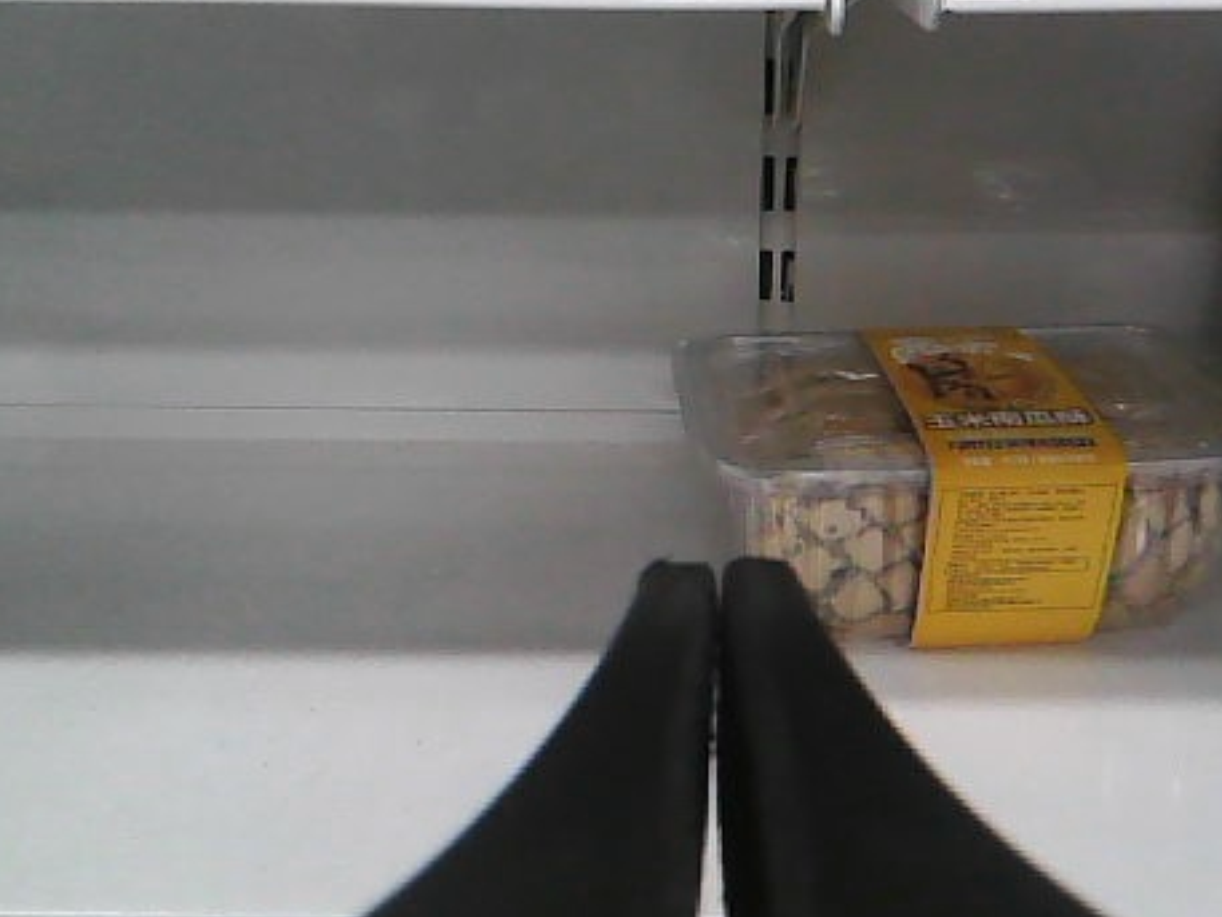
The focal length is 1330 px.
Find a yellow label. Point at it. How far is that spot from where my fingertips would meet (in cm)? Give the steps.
Where the fingertips would meet: at (716, 658), depth ≈ 12.0 cm
Yellow label: at (1028, 469), depth ≈ 48.2 cm
Ahead = object depth - fingertip depth = 48.2 - 12.0 = 36.2 cm
Right of the fingertips ≈ 11.3 cm
Down from the fingertips ≈ 2.1 cm
Straight-line distance = √(ahead² + right² + down²) = √(36.2² + 11.3² + 2.1²) = 38.0 cm
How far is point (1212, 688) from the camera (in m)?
0.502
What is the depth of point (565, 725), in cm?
8.8
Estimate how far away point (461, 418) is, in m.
0.709
